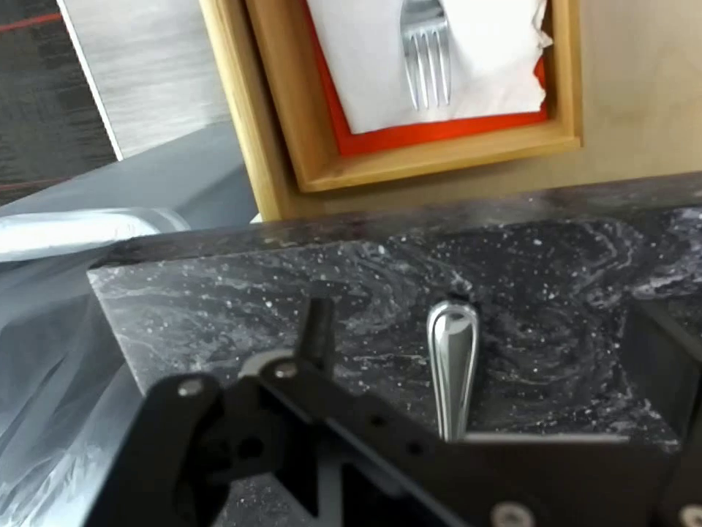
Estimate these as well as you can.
[request] Looking at this photo, what's the depth of the fork at pixel x=426, y=61? Answer in a sentence.
[reply] The estimated depth of the fork at pixel x=426, y=61 from the camera is 30.2 cm.
[request] Looking at this photo, what's the depth of the open drawer at pixel x=698, y=88? Answer in a sentence.
[reply] The estimated depth of the open drawer at pixel x=698, y=88 from the camera is 29.8 cm.
[request] Looking at this photo, what's the depth of the lined bin at pixel x=4, y=315? Answer in a sentence.
[reply] The estimated depth of the lined bin at pixel x=4, y=315 from the camera is 66.5 cm.
[request] Looking at this photo, what's the depth of point x=666, y=294? Answer in a sentence.
[reply] The estimated depth of point x=666, y=294 from the camera is 19.4 cm.
[request] Looking at this photo, what's the depth of point x=503, y=112? Answer in a sentence.
[reply] The estimated depth of point x=503, y=112 from the camera is 30.6 cm.
[request] Looking at this photo, what's the depth of point x=390, y=71? Answer in a sentence.
[reply] The estimated depth of point x=390, y=71 from the camera is 30.9 cm.
[request] Camera distance of point x=487, y=263? Answer in a sentence.
[reply] From where the picture was taken, point x=487, y=263 is about 20.3 cm away.
[request] what is distance of point x=242, y=274 to the camera
Answer in a sentence.
[reply] The image puts point x=242, y=274 at a depth of 22.7 cm.
